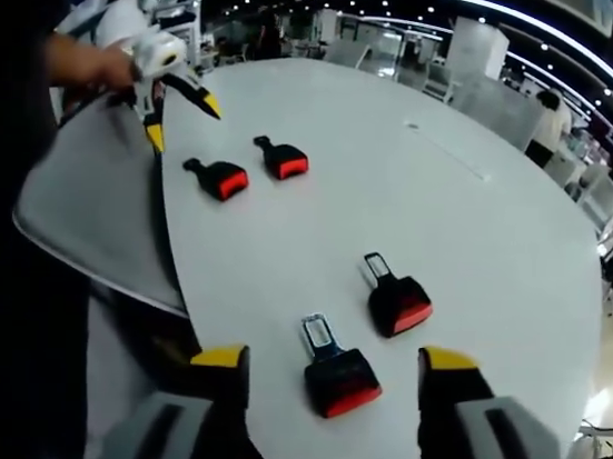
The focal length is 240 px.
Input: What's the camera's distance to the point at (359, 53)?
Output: 134 cm
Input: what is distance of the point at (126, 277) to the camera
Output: 15 cm
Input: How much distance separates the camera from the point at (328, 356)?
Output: 17 cm
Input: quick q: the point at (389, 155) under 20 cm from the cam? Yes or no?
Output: No
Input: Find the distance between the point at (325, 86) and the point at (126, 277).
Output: 91 cm
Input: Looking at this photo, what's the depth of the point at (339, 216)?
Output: 29 cm
